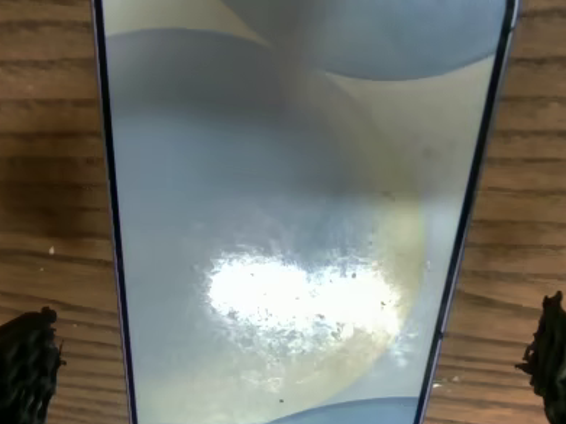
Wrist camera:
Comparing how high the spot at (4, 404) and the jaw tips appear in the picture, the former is lower.
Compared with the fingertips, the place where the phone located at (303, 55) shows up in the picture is higher.
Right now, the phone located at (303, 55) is 0.058 m from the gripper tips.
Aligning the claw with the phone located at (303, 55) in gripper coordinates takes 0.005 m to the right and 0.052 m up.
